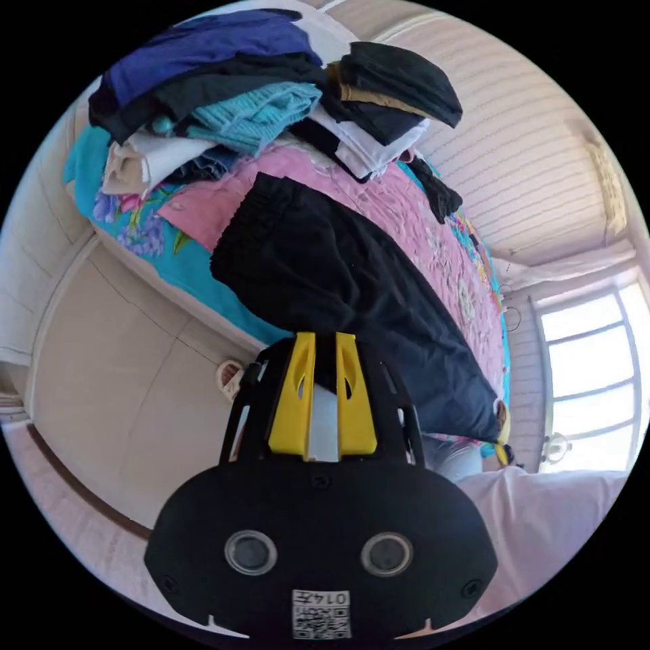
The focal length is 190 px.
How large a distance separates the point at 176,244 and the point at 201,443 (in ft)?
2.574

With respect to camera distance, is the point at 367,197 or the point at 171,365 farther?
the point at 171,365

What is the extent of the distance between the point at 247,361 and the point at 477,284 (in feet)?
4.220

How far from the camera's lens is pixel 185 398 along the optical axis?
0.630 meters

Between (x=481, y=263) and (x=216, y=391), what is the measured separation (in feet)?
6.437

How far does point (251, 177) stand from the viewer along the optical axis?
242 mm

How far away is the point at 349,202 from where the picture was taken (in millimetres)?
349

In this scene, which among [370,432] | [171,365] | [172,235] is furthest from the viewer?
[171,365]

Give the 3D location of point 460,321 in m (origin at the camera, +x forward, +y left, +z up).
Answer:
(0.583, -0.481, 0.038)

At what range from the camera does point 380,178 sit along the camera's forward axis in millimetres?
483

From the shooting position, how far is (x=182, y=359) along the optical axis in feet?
2.149

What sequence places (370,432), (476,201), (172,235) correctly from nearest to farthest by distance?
(370,432) < (172,235) < (476,201)

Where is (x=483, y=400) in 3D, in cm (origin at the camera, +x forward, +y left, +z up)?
(58.5, -63.6, -27.4)

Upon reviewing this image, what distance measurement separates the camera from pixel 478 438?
591 mm

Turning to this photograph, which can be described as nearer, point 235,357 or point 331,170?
point 331,170

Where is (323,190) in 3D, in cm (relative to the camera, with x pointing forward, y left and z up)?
(31.7, 0.6, 28.0)

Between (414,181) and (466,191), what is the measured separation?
4.756ft

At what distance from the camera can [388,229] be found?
1.340 ft

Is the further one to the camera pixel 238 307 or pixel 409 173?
pixel 409 173

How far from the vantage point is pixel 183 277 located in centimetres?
24.1

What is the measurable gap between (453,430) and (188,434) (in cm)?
101.2

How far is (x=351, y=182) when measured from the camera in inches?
15.38

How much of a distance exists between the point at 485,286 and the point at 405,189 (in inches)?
38.44
